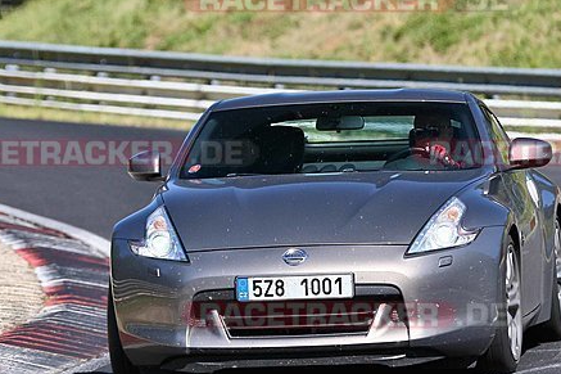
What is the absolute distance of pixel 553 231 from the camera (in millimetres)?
20150

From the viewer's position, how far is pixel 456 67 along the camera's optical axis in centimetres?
5306

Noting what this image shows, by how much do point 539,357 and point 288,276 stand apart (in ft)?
8.57

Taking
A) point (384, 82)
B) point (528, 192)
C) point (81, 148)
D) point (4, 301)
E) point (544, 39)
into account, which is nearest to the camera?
point (528, 192)

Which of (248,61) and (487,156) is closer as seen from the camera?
(487,156)

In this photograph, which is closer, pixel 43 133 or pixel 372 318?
pixel 372 318

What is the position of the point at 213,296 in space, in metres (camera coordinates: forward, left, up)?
(16.35, 0.29, -0.47)

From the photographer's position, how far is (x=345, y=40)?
252ft

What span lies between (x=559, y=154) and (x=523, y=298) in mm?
27897

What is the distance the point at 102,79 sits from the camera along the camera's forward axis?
197ft

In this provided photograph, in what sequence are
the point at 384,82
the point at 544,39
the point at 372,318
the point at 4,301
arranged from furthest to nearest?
the point at 544,39 > the point at 384,82 > the point at 4,301 > the point at 372,318

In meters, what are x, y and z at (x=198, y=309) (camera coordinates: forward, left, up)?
(16.43, 0.36, -0.53)

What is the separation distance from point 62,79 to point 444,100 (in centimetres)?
4170

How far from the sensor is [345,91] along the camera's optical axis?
19919mm

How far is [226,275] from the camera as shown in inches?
642

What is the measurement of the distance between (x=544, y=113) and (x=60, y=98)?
1353 cm

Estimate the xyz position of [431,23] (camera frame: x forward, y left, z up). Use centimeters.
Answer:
(7496, -300, 323)

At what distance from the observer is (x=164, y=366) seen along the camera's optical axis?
1679cm

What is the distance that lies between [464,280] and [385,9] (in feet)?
203

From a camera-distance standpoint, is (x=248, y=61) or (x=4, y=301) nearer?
(x=4, y=301)

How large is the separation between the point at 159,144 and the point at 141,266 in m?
28.6

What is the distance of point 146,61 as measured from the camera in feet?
195

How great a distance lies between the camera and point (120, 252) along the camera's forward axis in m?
17.2
